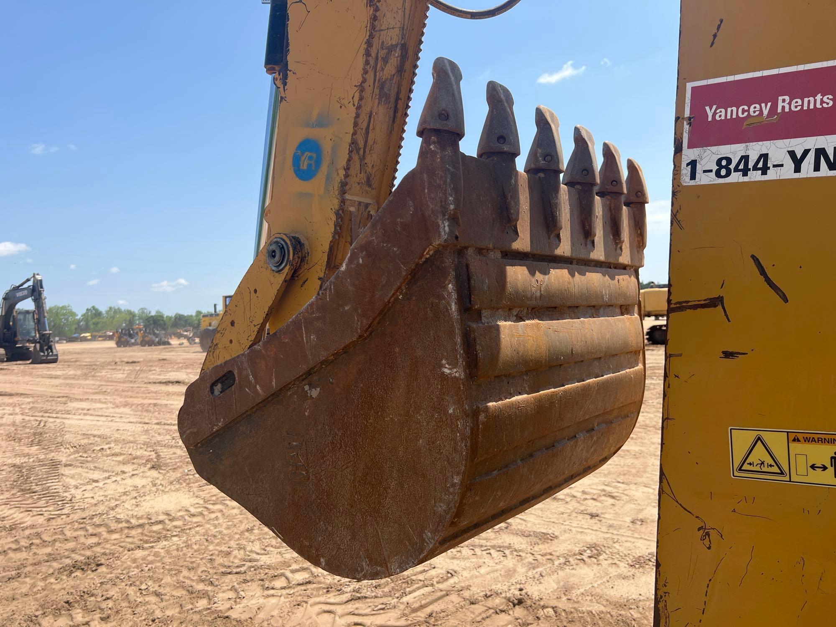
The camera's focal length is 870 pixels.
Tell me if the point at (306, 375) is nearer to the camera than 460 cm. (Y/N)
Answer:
Y
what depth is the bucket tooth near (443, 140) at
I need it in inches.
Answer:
Around 104 in.
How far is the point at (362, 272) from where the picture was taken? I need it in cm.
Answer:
About 267 cm from the camera.
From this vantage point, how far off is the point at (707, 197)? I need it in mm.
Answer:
2520 mm or so.
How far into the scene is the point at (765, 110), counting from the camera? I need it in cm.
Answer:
The camera is 250 cm from the point at (765, 110).
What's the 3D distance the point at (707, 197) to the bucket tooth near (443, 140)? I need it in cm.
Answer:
They're about 79 cm apart.
